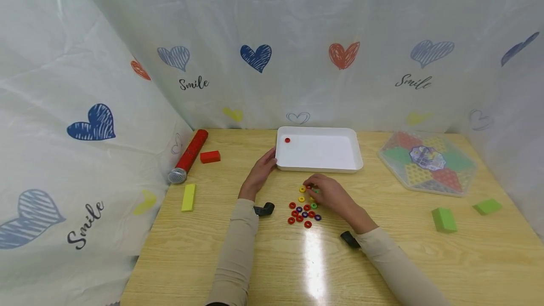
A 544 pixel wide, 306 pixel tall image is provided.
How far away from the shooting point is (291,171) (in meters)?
0.627

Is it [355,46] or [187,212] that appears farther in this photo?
[187,212]

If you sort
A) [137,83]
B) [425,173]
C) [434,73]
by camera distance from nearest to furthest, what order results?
[137,83]
[434,73]
[425,173]

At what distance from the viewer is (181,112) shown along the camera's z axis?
0.684 metres

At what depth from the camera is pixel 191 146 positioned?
26.19 inches

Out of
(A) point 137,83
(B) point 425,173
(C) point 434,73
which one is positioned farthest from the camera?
(B) point 425,173

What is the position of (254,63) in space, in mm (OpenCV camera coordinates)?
(-50, -254, 503)

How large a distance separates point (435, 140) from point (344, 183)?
1.267ft

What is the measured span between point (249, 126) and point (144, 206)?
43.7 centimetres

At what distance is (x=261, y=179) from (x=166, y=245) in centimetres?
30.3

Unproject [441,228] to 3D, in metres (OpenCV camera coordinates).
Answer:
(0.431, 0.217, 0.509)

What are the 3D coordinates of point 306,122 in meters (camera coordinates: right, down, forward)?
(0.117, -0.120, 0.707)

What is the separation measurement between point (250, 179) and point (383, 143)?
1.593 ft

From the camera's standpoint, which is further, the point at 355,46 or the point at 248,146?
the point at 248,146

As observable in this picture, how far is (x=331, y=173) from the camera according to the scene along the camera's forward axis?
62.3 cm

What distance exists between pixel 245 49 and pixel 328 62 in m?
0.207

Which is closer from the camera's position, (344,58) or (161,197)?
(344,58)

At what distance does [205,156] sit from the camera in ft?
2.165

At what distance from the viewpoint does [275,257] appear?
48.5cm

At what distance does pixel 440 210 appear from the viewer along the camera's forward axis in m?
0.518

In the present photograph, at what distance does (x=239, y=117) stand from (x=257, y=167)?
0.825 feet

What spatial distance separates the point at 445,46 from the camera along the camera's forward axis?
0.446 meters

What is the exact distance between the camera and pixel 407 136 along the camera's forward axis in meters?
0.698
